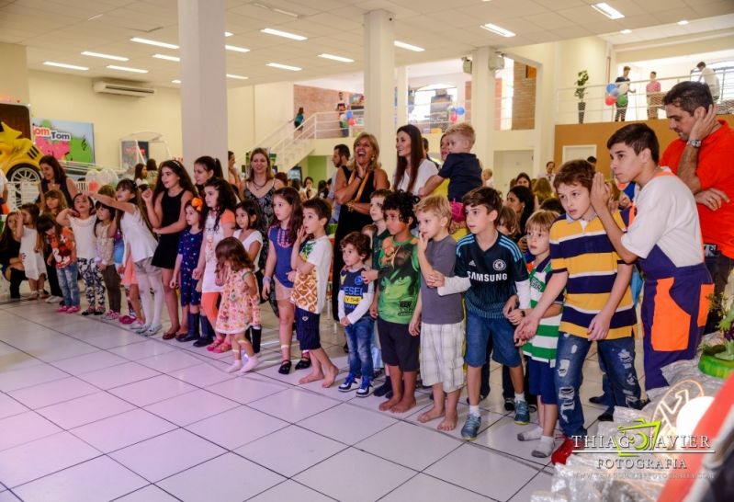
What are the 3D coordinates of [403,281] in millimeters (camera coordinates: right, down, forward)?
(212, 177, 3172)

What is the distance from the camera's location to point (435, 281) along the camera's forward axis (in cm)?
285

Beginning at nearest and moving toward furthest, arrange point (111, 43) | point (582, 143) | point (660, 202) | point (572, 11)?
point (660, 202)
point (572, 11)
point (111, 43)
point (582, 143)

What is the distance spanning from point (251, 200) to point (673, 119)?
287 cm

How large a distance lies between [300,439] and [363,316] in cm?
88

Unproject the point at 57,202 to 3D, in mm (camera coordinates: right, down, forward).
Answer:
(-3297, -514, 5859)

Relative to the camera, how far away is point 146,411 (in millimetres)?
3230

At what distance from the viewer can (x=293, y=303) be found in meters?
3.80

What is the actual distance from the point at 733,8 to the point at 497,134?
5.88 metres

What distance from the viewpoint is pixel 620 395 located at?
2.52 meters

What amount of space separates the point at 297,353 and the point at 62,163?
38.8 feet

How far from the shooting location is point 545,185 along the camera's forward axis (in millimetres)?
5840

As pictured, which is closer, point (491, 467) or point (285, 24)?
point (491, 467)

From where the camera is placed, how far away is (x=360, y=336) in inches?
137

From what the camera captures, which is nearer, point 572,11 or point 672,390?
point 672,390

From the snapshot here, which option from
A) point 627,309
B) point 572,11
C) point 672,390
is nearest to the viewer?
point 672,390

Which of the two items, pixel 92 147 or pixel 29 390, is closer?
pixel 29 390

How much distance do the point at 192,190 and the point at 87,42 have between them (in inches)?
321

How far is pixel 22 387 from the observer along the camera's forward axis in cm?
362

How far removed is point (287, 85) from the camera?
19.7 metres

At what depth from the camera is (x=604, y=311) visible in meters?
2.36

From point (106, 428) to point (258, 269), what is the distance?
182 centimetres

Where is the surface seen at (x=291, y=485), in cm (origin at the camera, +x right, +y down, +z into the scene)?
(-33, 103, 241)
